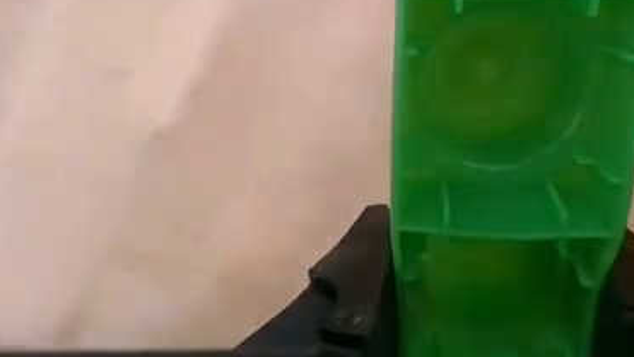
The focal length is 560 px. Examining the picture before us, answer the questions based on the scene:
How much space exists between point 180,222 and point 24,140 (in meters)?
0.102

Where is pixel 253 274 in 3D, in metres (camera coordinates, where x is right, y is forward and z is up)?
(-0.036, 0.334, -0.056)

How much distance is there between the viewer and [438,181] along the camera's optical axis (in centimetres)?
9.5

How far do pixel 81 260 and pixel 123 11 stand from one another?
15.4 cm

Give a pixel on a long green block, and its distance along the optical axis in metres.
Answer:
(535, 64), 0.085 metres

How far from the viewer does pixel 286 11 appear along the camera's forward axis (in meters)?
0.285

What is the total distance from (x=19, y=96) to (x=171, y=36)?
10.0 cm

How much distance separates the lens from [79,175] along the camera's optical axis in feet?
1.117

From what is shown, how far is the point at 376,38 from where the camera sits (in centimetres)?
27.8

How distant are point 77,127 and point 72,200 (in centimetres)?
4.6

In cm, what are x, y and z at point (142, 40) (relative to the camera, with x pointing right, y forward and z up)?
(-9.2, 30.7, 7.5)

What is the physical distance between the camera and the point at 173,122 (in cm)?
31.7

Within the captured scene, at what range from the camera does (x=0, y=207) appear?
0.359m

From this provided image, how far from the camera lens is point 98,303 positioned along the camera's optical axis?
1.195 feet

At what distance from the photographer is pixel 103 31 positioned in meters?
0.311

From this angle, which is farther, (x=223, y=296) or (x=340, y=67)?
(x=223, y=296)

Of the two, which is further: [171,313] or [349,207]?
[171,313]
